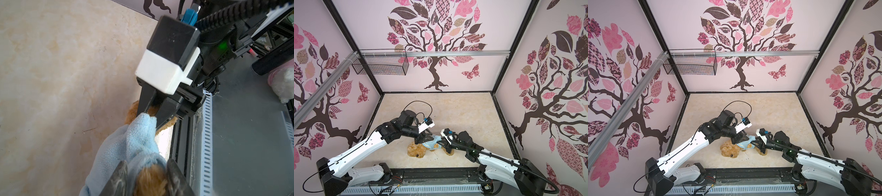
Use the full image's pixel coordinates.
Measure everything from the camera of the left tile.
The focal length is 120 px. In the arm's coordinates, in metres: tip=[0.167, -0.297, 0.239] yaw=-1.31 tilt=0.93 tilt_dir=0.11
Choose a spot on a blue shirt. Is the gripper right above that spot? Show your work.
Blue shirt: pixel (114, 145)
Spot straight below the gripper: (144, 168)
Error right in the image: about -0.028 m
Error up in the image: about 0.020 m
Image right, in the arm's axes = (cos(yaw), sin(yaw)) = (cos(-1.31), sin(-1.31)) = (0.258, -0.966)
Image up, in the arm's axes = (-sin(yaw), cos(yaw)) = (0.966, 0.258)
Move = error right * image right + error up * image up = -0.028 * (0.258, -0.966) + 0.020 * (0.966, 0.258) = (0.012, 0.032) m
New position = tip + move = (0.167, -0.297) + (0.012, 0.032) = (0.179, -0.265) m
Length of the move = sqrt(0.012^2 + 0.032^2) = 0.034 m
Lined up (within 0.02 m)? 0.034 >= 0.02, so no
